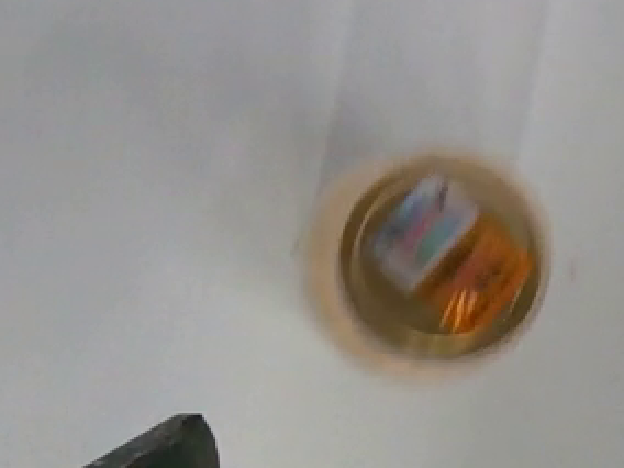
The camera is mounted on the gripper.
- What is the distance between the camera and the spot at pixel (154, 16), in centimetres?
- Roughly 26.4 cm from the viewpoint.
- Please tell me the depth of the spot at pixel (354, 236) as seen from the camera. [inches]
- Approximately 6.6 in.
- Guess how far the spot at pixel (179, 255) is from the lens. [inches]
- I'd say 10.2 in.
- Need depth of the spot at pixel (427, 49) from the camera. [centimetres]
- The camera is 26.3 cm from the spot at pixel (427, 49).
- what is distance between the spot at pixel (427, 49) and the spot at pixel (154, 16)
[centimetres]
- Around 7.1 cm.
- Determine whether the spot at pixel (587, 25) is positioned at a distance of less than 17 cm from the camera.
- No
